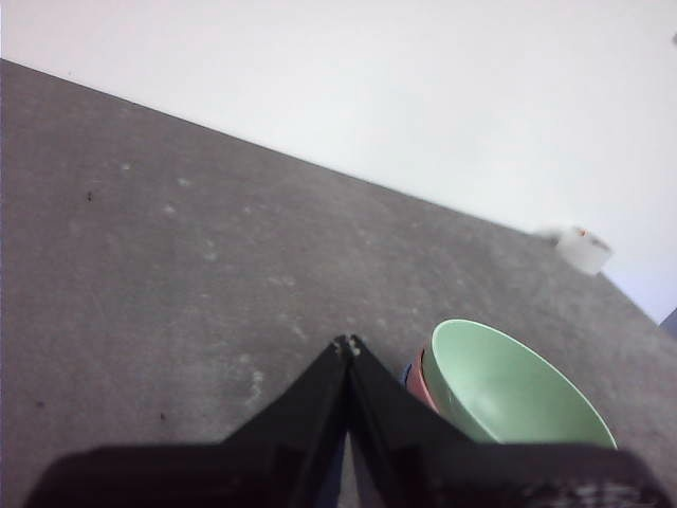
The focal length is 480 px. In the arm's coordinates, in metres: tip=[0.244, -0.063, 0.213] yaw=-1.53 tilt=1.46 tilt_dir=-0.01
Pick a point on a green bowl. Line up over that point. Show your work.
Green bowl: pixel (492, 386)
Where the gripper would land: below the image
Error right in the image ~ 0.207 m
Error up in the image ~ 0.213 m
Image right, in the arm's axes = (cos(yaw), sin(yaw)) = (cos(-1.53), sin(-1.53)) = (0.041, -0.999)
Image up, in the arm's axes = (-sin(yaw), cos(yaw)) = (0.999, 0.041)
Move = error right * image right + error up * image up = 0.207 * (0.041, -0.999) + 0.213 * (0.999, 0.041) = (0.221, -0.198) m
Goal = tip + move = (0.244, -0.063) + (0.221, -0.198) = (0.465, -0.261) m
Length of the move = sqrt(0.221**2 + (-0.198)**2) = 0.297 m
Lined up already (within 0.02 m)? 0.297 >= 0.02, so no
